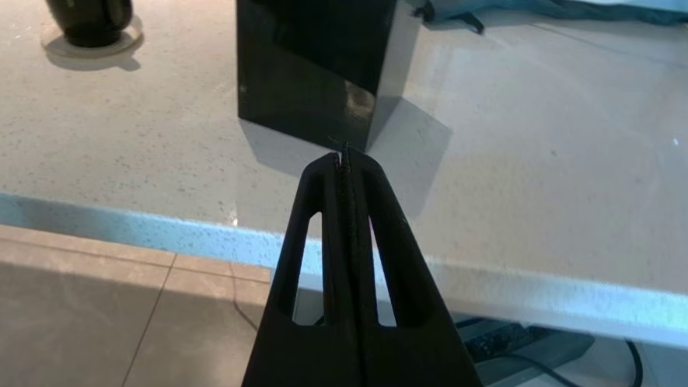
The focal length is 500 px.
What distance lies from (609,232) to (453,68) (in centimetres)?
25.3

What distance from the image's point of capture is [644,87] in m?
0.593

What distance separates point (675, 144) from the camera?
511 millimetres

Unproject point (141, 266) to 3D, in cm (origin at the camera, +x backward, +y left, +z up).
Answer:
(-127.8, 52.8, -19.1)

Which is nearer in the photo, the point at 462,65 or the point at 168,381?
the point at 462,65

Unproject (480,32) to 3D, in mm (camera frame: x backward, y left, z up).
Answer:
(-657, -174, 207)

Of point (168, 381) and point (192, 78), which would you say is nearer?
point (192, 78)

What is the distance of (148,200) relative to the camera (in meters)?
0.361

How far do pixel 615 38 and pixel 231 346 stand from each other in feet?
3.120

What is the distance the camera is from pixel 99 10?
0.495 m

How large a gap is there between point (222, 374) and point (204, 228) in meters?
0.855

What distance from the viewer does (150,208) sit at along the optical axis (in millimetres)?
356

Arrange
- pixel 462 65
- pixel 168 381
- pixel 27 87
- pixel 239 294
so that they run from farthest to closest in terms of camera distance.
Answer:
pixel 239 294, pixel 168 381, pixel 462 65, pixel 27 87

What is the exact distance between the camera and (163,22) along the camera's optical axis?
582mm

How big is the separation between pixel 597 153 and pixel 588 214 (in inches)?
3.76

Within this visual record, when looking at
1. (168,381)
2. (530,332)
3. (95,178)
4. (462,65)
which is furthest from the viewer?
(168,381)

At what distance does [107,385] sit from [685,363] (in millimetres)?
1039

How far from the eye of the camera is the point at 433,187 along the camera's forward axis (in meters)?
0.413

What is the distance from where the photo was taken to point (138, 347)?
3.690 feet

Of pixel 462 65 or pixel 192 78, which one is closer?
pixel 192 78

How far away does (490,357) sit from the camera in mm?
658

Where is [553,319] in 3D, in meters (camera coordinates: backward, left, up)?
(-0.380, -0.151, -0.091)

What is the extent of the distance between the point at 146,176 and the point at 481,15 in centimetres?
51.8
